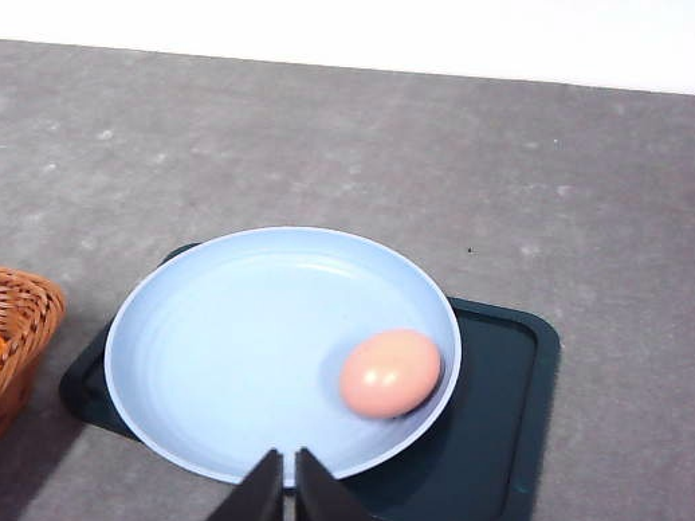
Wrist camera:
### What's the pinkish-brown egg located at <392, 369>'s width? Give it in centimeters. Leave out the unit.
4.9

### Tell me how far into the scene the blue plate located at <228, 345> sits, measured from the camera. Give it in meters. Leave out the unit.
0.368

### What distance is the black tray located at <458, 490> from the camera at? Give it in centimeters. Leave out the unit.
29.5

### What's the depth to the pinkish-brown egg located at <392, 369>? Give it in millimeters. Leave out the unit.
301

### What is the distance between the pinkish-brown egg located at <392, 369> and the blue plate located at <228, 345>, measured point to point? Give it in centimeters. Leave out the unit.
11.1

